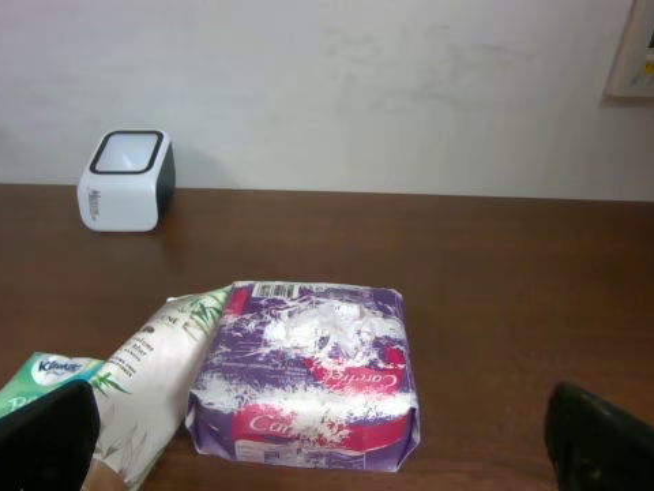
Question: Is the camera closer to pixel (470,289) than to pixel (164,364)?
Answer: No.

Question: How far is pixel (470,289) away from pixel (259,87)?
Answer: That's roughly 35.8 cm.

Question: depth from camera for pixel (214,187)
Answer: Approximately 63.7 cm.

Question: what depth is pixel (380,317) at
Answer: Its depth is about 29.5 cm.

